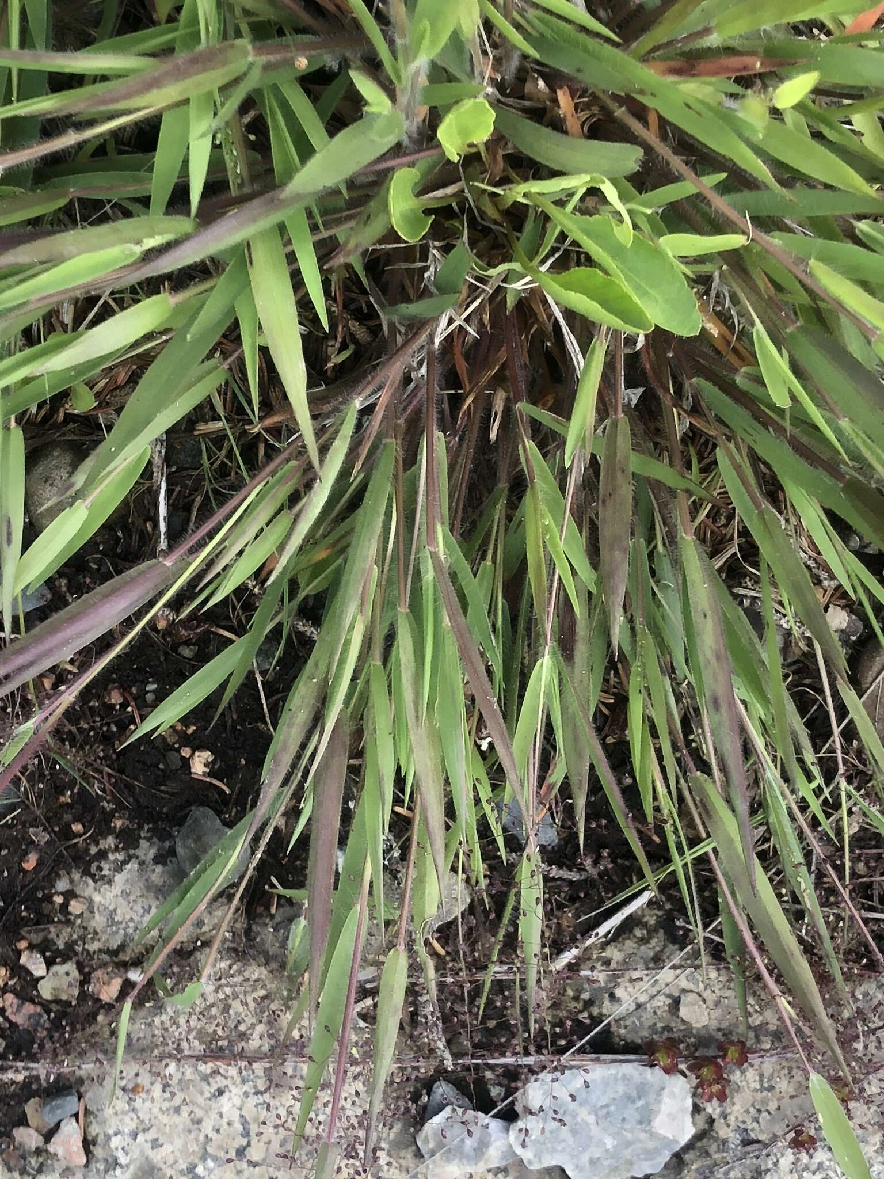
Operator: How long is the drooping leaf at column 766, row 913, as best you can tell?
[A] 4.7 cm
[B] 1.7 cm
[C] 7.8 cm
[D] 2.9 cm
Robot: [C] 7.8 cm
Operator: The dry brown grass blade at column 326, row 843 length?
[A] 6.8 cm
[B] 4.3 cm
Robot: [A] 6.8 cm
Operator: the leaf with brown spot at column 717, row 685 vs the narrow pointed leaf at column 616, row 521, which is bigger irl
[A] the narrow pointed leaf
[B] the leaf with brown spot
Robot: [B] the leaf with brown spot
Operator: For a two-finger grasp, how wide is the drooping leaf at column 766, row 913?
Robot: 0.7 cm
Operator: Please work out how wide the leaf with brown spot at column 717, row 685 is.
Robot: 0.7 cm
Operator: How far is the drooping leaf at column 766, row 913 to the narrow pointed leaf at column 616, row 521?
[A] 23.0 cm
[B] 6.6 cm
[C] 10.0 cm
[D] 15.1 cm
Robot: [C] 10.0 cm
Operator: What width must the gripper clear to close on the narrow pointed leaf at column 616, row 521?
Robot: 0.7 cm
